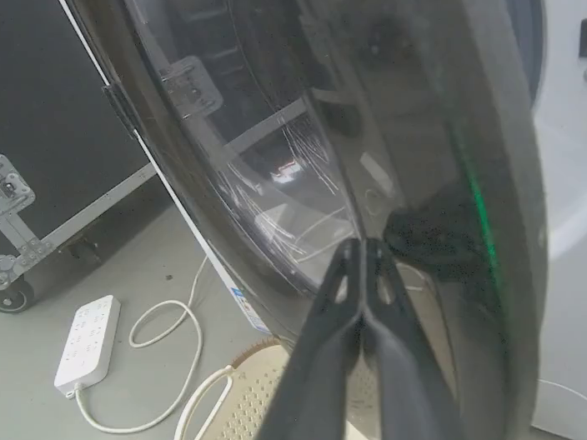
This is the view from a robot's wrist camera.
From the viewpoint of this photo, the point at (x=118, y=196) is 120 centimetres away.
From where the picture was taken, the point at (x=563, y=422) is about 41 centimetres away.
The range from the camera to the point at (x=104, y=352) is 88 centimetres.
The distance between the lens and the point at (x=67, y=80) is 106 centimetres.
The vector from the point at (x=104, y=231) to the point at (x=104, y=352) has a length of 54 centimetres.
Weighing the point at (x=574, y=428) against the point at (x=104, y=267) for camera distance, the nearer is the point at (x=574, y=428).
